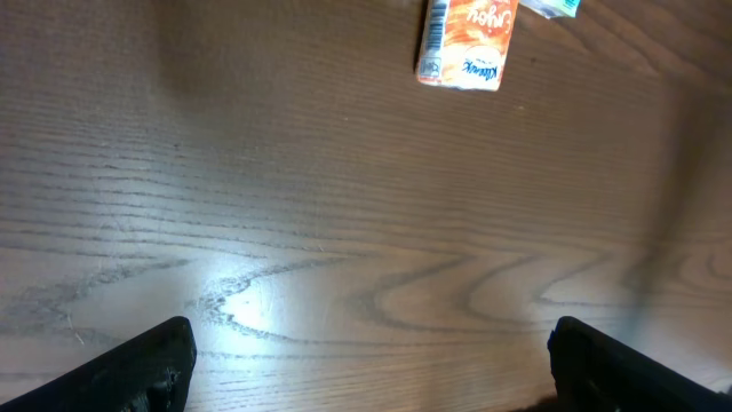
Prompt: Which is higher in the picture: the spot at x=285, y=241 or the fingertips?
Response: The spot at x=285, y=241.

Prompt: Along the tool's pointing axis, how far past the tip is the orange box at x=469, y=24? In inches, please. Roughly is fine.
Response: 7 in.

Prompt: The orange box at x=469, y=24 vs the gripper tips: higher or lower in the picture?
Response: Higher.

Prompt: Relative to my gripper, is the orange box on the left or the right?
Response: Right.

